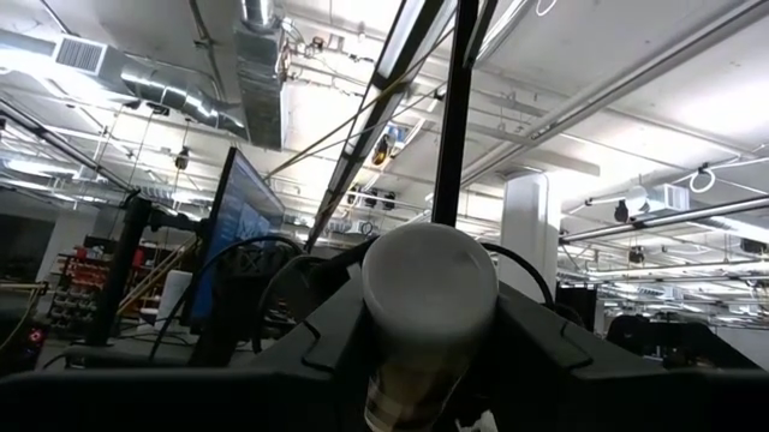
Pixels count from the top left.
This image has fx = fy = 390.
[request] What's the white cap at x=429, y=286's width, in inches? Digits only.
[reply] 1.1
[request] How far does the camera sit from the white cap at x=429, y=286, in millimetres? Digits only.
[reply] 84
